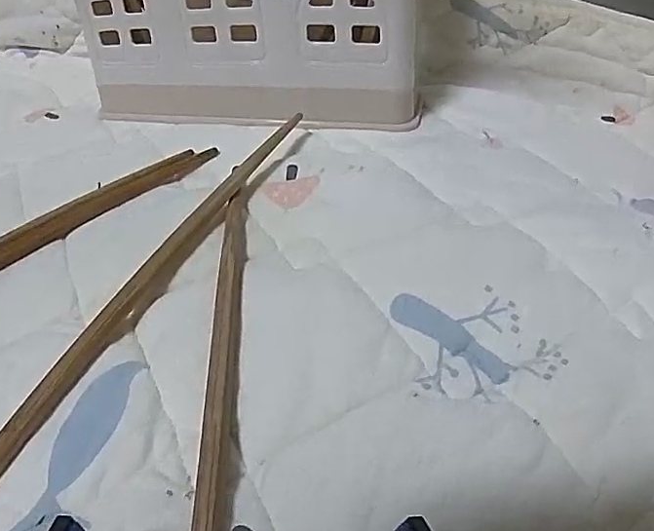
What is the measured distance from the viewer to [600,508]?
0.137 metres

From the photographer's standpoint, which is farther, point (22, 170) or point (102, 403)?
point (22, 170)

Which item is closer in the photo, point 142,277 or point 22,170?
point 142,277

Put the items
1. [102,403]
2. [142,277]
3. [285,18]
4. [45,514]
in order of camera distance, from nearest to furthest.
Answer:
1. [45,514]
2. [102,403]
3. [142,277]
4. [285,18]

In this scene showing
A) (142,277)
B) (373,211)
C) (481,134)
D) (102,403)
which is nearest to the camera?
(102,403)

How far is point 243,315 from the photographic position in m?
0.197

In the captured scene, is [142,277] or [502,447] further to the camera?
[142,277]

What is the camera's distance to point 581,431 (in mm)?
158

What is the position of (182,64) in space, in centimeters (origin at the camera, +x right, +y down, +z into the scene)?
(-7.5, -11.2, 31.1)

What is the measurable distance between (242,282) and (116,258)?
5.5 cm

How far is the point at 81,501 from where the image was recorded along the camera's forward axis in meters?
0.139

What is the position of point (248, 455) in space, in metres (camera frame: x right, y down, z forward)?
(-0.021, 0.050, 0.153)

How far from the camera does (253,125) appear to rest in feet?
1.048

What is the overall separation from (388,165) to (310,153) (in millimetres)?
38

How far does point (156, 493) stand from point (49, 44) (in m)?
0.388

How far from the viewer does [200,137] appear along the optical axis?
31.1 cm

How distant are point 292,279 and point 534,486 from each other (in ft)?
0.358

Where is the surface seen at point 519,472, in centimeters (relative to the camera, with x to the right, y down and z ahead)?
(5.3, 5.2, 14.8)

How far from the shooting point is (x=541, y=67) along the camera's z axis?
361 millimetres

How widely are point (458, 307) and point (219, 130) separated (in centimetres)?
17.8

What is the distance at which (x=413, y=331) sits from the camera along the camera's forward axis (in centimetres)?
19.1

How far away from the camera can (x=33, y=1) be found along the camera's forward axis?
0.383 m

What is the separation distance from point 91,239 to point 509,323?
0.550 feet
